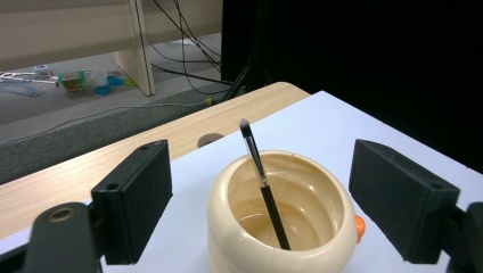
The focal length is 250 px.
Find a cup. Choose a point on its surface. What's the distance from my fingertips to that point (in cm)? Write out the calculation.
Where the fingertips would meet: pixel (263, 150), depth: about 11.2 cm
Cup: pixel (318, 226), depth: about 20.0 cm
Forward = object depth - fingertip depth = 20.0 - 11.2 = 8.8 cm
Right of the fingertips: about 5.3 cm
Down from the fingertips: about 6.7 cm
Distance = sqrt(forward^2 + right^2 + down^2) = sqrt(8.8^2 + 5.3^2 + 6.7^2) = 12.3 cm
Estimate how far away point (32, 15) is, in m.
1.065
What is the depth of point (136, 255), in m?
0.071
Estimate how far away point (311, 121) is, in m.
0.399
